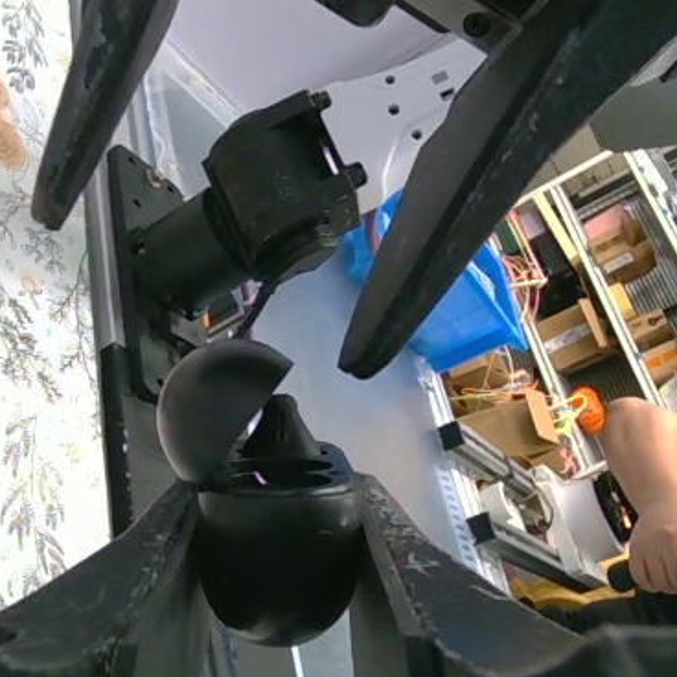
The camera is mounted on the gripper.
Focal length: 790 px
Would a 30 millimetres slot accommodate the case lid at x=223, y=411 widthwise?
yes
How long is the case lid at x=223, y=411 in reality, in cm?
2 centimetres
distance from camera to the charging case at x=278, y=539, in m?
0.11 metres
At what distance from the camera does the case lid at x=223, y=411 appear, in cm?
11 centimetres
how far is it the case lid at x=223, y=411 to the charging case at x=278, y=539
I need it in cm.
2 centimetres
